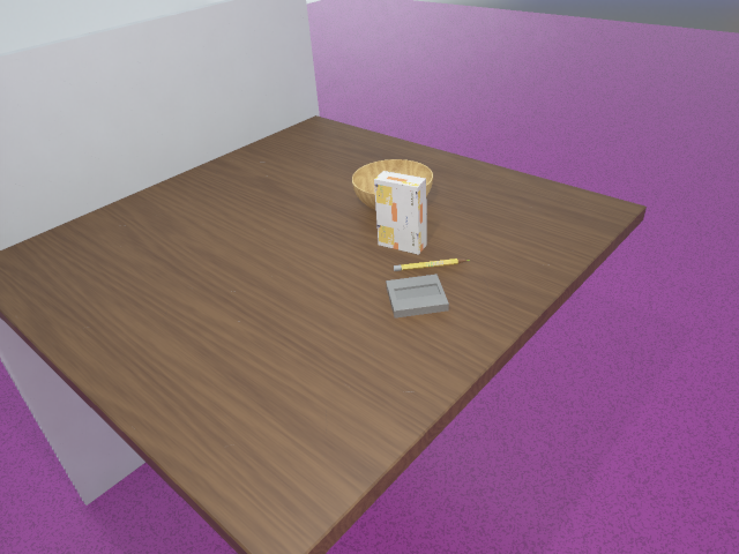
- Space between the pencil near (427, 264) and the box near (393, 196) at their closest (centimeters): 3.2 centimeters
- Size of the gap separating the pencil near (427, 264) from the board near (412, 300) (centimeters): 3.5 centimeters
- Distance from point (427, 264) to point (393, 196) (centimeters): 11.7 centimeters
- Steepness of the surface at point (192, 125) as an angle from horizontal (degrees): 90 degrees
